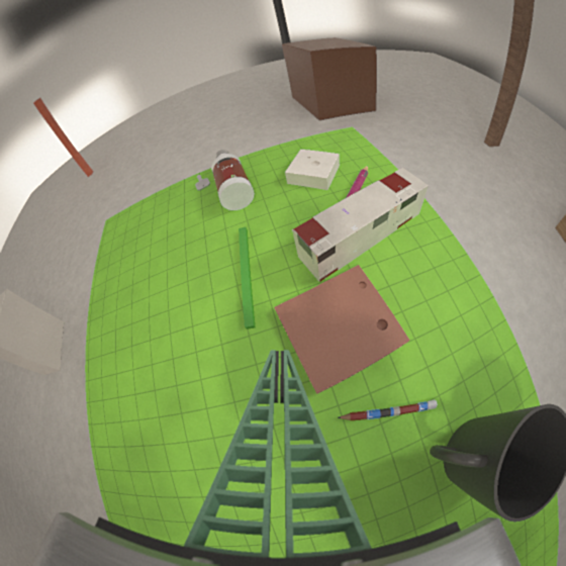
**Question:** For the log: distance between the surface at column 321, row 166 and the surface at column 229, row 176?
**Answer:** 14 cm

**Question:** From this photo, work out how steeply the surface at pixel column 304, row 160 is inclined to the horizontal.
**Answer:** 1°

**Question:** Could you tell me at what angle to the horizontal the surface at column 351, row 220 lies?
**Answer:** 0°

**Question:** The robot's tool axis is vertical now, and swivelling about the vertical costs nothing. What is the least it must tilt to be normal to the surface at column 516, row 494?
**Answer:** 86°

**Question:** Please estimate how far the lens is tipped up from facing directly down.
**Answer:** 30°

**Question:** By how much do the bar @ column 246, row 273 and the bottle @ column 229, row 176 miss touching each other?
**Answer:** 5 cm

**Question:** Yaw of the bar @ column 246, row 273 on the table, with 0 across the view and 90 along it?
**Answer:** 82°

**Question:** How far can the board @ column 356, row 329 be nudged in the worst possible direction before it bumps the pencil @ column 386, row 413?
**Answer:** 3 cm

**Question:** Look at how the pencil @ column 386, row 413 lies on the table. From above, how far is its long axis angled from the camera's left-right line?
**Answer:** 0°

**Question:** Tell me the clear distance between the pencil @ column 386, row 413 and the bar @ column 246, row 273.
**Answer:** 13 cm

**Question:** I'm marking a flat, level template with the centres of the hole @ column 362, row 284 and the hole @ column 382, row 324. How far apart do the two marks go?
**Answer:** 5 cm

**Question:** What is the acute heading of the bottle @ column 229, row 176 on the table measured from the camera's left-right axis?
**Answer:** 70°

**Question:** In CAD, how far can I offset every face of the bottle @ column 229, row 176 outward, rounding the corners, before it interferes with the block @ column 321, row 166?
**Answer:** 6 cm

